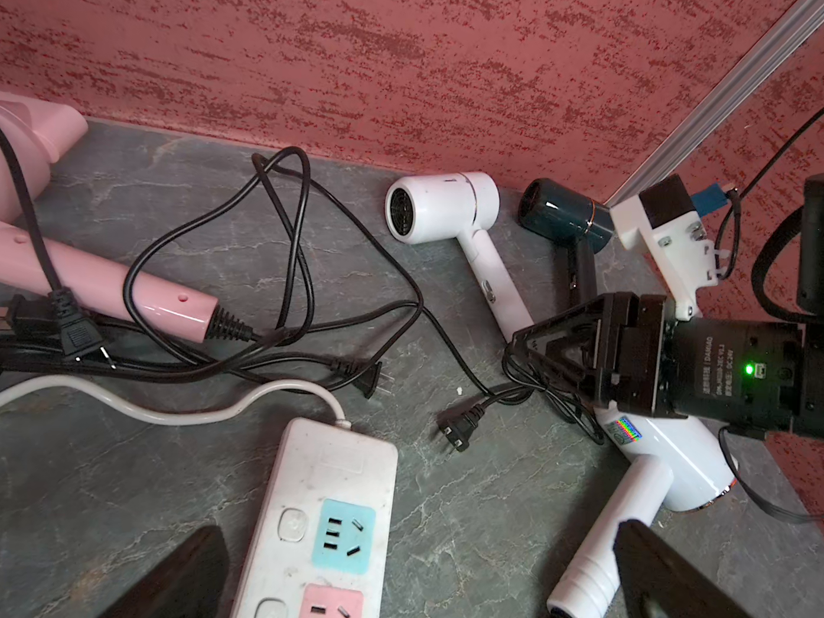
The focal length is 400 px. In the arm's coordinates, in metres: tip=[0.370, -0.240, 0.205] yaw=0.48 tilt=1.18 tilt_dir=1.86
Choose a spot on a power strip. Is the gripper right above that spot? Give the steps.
Power strip: pixel (308, 598)
Where the gripper would land: (293, 603)
Gap right in the image ≈ 0.008 m
Gap up in the image ≈ 0.002 m
Image right, in the arm's axes = (cos(yaw), sin(yaw)) = (cos(0.48), sin(0.48)) = (0.887, 0.462)
Image up, in the arm's axes = (-sin(yaw), cos(yaw)) = (-0.462, 0.887)
Move = gap right × image right + gap up × image up = 0.008 × (0.887, 0.462) + 0.002 × (-0.462, 0.887) = (0.006, 0.005) m
New position = tip + move = (0.370, -0.240) + (0.006, 0.005) = (0.376, -0.235) m
Distance to move = √(0.006² + 0.005²) = 0.008 m
Lined up (within 0.02 m)? 0.008 < 0.02, so yes
